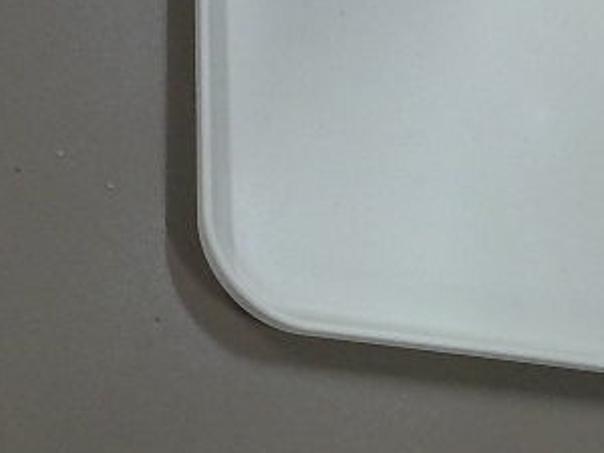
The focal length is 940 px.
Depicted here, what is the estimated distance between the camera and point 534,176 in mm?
373

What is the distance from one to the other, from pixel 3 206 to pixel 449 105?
17.9cm

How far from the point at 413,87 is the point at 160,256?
0.430 ft

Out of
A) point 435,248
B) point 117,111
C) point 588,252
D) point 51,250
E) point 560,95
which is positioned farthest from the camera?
point 560,95

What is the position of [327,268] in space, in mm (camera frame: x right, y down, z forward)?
(8, 14, 306)

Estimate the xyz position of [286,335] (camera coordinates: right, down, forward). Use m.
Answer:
(-0.005, 0.034, 0.290)

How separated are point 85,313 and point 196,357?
0.035 m

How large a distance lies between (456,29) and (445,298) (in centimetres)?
11.9

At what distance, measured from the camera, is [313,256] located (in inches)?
12.00

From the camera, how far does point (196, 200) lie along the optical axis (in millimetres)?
294

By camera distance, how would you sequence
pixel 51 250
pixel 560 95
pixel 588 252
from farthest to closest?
pixel 560 95, pixel 588 252, pixel 51 250

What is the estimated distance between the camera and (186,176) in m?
0.296

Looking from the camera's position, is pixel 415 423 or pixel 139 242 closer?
pixel 139 242

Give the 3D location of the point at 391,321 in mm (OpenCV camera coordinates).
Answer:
(29, 31, 309)

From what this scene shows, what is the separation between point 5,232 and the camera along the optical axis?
25.7cm

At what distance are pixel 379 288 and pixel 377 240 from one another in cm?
1.8

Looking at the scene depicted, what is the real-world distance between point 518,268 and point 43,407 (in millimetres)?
185

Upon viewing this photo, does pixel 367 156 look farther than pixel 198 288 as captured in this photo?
Yes

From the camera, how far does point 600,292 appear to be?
1.198ft

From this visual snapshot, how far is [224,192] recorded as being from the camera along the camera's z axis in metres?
0.298

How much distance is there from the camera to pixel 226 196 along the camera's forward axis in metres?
0.298

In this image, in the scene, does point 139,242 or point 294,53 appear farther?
point 294,53

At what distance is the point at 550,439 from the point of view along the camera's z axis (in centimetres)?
32.5
